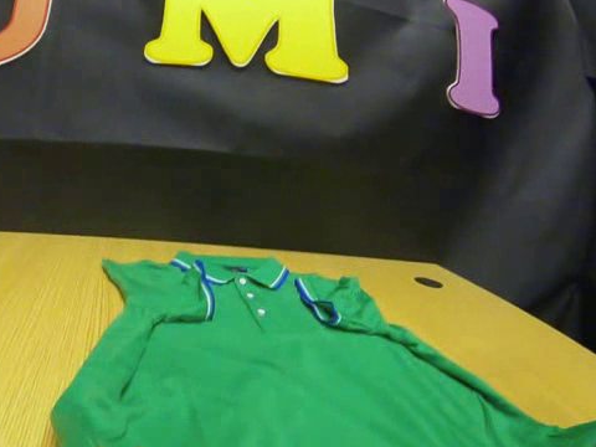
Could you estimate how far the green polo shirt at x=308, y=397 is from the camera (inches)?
That's 10.5in.
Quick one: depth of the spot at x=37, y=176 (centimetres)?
I'd estimate 52.5cm.
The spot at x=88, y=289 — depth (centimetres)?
Estimated at 36.2cm.
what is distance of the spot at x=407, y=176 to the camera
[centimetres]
Maybe 82.1cm.
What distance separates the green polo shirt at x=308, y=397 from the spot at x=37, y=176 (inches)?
Roughly 21.3in in a straight line.
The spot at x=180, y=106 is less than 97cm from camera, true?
yes
